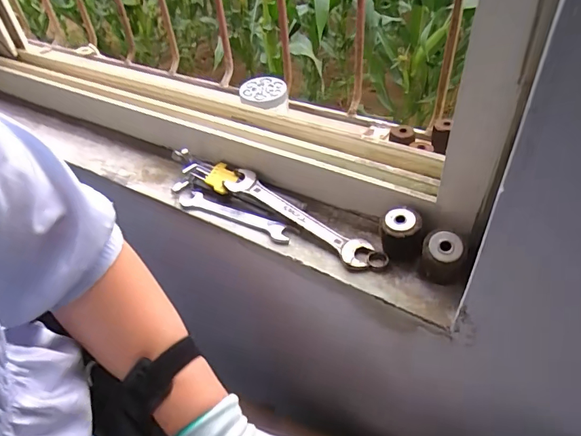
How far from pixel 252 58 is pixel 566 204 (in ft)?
8.032

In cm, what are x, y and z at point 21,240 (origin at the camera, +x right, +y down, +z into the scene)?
(-18.3, 1.5, 29.4)

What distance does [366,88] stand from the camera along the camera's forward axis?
2565 millimetres

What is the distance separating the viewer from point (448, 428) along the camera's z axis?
0.484 meters

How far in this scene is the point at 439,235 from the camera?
367 mm

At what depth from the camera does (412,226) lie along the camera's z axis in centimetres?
39.8

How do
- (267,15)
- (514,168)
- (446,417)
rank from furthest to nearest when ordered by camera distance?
(267,15) > (446,417) > (514,168)

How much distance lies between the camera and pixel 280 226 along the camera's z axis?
0.467 meters

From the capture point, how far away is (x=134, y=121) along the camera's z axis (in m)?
0.612

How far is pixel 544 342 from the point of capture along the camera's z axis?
0.432 metres

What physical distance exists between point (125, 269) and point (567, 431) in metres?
0.470

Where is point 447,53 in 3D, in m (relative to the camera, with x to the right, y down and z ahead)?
(0.189, -0.197, 0.507)

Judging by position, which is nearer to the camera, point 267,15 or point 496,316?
point 496,316

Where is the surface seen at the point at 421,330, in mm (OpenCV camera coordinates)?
(120, 102, 385)

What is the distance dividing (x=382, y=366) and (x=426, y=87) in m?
1.871

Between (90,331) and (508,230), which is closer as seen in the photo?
(90,331)

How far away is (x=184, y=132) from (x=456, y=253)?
367 mm

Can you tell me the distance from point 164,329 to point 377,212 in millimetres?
241

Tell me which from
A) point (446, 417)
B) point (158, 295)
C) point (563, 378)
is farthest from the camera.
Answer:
point (446, 417)

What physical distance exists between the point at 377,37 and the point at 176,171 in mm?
1273

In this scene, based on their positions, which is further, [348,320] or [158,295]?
[348,320]

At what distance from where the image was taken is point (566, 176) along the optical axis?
0.354 metres

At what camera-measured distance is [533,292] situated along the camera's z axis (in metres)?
0.418
